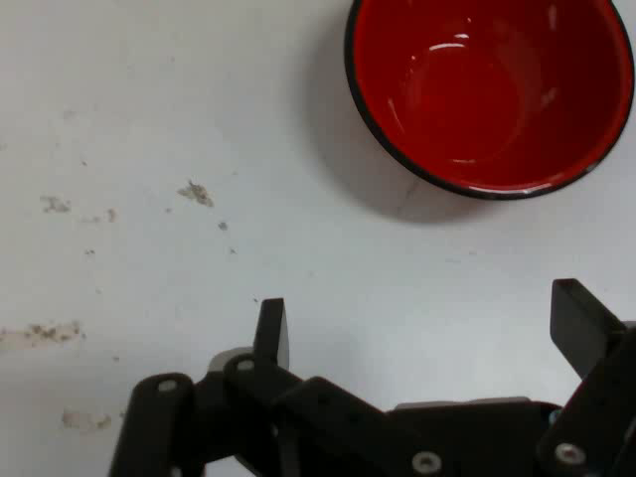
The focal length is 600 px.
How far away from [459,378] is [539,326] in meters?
0.06

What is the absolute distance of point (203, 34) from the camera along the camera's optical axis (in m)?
0.35

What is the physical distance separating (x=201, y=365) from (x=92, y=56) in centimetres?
18.5

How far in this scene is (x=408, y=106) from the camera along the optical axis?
350mm

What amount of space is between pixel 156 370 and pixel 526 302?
8.21 inches

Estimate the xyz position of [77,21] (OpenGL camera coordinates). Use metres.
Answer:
(-0.138, 0.124, -0.348)

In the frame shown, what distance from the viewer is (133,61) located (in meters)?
0.35

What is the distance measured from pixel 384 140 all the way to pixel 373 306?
0.317 feet

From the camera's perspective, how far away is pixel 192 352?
0.32 meters

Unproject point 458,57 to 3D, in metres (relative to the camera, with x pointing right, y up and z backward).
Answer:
(0.083, 0.108, -0.360)

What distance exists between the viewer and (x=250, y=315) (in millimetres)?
326

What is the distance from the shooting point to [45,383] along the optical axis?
1.009 feet

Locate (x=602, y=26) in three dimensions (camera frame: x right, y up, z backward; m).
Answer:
(0.148, 0.111, -0.317)

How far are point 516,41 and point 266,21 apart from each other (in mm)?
147

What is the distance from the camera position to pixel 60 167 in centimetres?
32.9

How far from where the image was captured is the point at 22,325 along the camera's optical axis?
312mm

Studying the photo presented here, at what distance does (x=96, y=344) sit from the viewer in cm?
31.4

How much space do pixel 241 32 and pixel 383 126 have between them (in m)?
0.12
